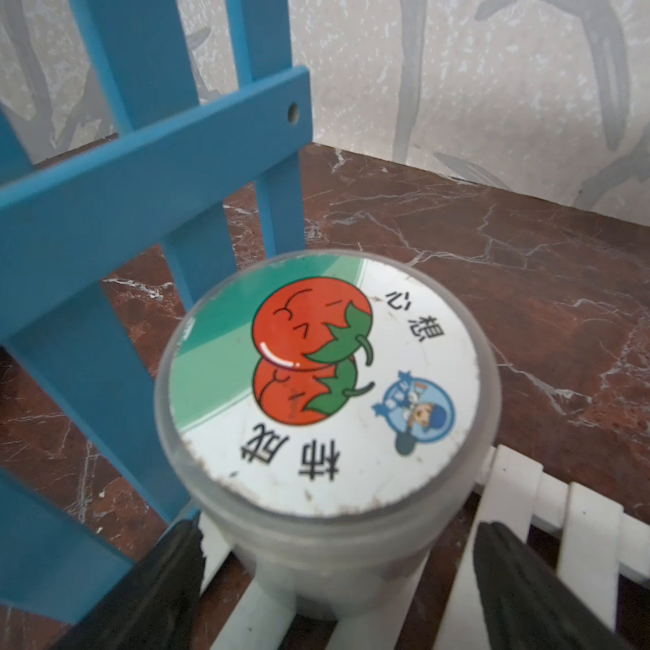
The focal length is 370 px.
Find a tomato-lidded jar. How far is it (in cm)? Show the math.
Location: (329, 384)
Opposite edges: (208, 515), (468, 312)
Apparent size = sqrt((468 - 208)**2 + (515 - 312)**2) = 330 px
Actual size ~ 7.7 cm
Distance = focal length * actual size / apparent size = 370 * 7.7 / 330 = 8.6 cm
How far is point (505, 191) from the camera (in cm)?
36.8
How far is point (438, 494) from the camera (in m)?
0.071
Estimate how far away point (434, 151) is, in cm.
42.2
